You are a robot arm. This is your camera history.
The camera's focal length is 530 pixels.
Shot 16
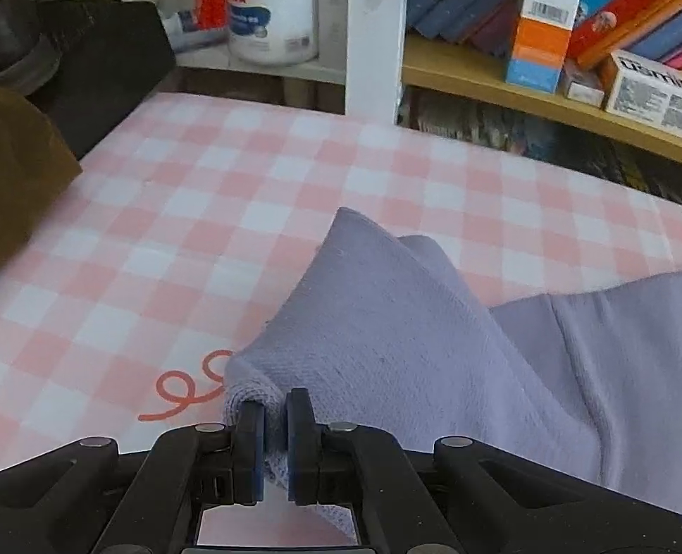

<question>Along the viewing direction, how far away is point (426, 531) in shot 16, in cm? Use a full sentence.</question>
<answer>Point (426, 531) in shot 16 is at a depth of 6.7 cm.</answer>
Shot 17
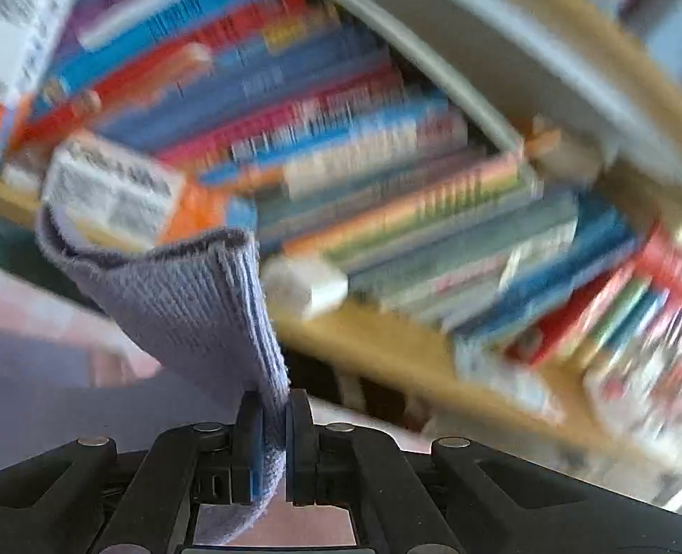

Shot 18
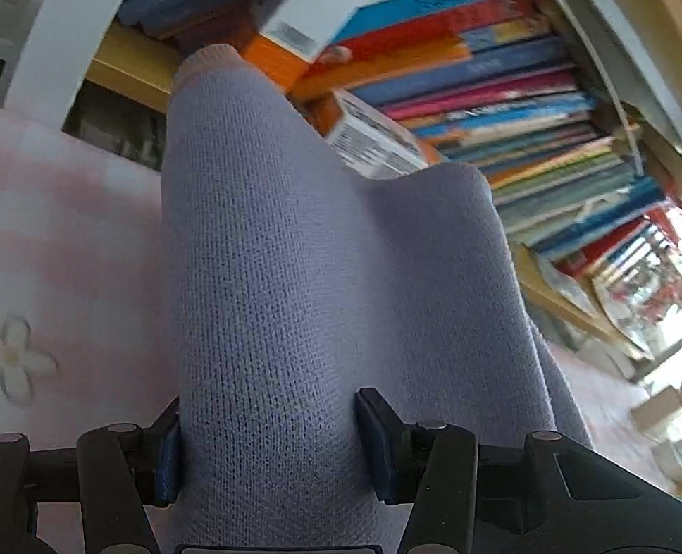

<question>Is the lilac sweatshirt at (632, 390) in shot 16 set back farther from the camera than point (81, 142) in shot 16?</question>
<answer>No</answer>
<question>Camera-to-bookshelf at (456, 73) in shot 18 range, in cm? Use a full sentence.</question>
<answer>The distance from the camera to the bookshelf at (456, 73) in shot 18 is 40.2 cm.</answer>
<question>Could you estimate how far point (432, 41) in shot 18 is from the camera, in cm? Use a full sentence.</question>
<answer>The image puts point (432, 41) in shot 18 at a depth of 37.1 cm.</answer>
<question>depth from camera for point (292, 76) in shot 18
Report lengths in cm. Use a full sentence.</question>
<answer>Seen from the camera, point (292, 76) in shot 18 lies at a depth of 31.4 cm.</answer>
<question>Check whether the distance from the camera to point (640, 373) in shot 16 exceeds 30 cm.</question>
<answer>No</answer>
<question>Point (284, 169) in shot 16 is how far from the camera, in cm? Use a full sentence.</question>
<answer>Point (284, 169) in shot 16 is at a depth of 34.2 cm.</answer>
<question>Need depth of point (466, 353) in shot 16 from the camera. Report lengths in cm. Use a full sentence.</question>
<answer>Looking through the camera, point (466, 353) in shot 16 is about 19.9 cm away.</answer>
